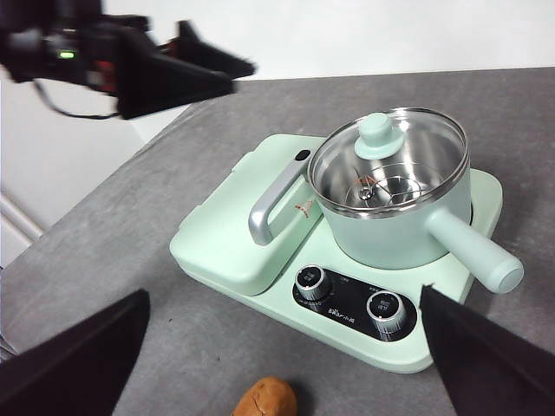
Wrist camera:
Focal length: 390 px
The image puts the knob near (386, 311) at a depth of 0.35 meters.
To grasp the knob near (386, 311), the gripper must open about 0.03 meters.
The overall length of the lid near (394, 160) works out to 0.15 meters.
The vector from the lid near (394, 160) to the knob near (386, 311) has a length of 0.14 meters.
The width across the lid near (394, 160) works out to 0.10 meters.
